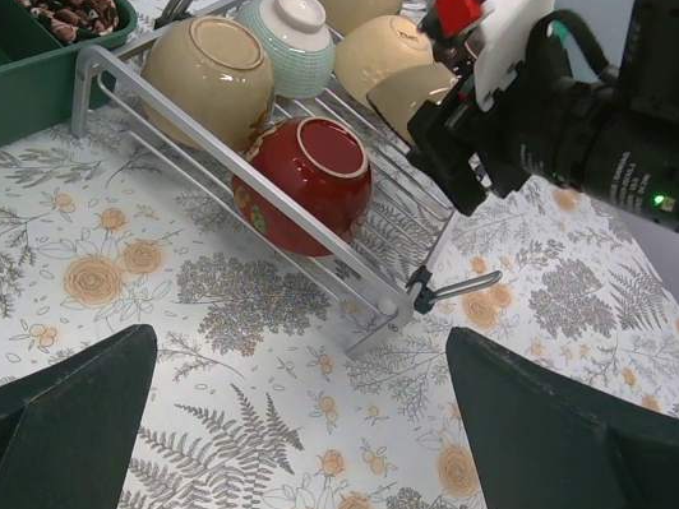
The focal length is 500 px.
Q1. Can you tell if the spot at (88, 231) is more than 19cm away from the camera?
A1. Yes.

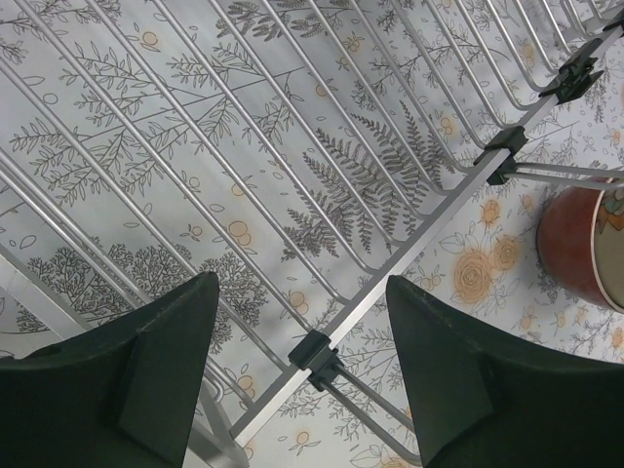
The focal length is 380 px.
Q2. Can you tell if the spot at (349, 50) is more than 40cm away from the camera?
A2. No.

